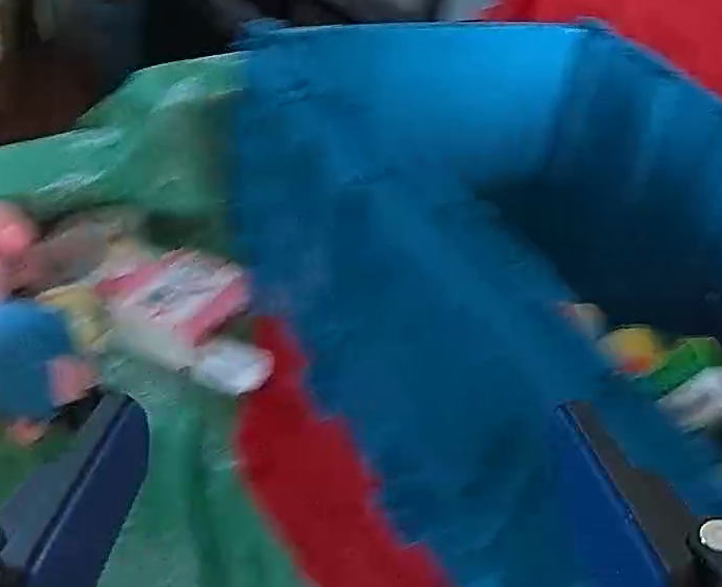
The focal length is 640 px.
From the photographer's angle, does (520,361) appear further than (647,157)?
No

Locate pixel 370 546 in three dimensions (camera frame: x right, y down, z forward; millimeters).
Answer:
(9, 202, 480)

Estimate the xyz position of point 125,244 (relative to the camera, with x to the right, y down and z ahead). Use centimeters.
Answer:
(-25.6, -5.1, 65.9)

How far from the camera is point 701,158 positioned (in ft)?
1.734

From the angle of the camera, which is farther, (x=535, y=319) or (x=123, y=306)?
(x=123, y=306)

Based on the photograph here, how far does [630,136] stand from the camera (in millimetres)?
584

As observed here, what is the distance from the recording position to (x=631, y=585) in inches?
3.23

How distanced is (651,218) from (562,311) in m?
0.382

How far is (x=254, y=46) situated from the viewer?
45.1cm

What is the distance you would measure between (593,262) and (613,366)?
435mm

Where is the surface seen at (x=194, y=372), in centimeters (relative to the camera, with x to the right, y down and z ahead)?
(-15.2, 7.4, 56.8)

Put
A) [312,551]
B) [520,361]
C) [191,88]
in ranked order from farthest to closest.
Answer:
1. [191,88]
2. [312,551]
3. [520,361]

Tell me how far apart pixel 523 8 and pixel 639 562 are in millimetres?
823

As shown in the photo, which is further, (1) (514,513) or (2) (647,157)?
(2) (647,157)

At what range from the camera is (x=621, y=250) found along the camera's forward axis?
622mm

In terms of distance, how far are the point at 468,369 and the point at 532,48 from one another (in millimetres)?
425

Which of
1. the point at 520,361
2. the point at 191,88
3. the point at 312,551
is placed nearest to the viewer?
the point at 520,361

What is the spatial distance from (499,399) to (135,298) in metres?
0.420

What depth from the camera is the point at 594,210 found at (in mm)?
638

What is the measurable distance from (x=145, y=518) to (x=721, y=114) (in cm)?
60.7

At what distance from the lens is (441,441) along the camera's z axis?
34.1cm

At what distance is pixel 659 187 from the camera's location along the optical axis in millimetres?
571

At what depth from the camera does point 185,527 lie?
465 mm
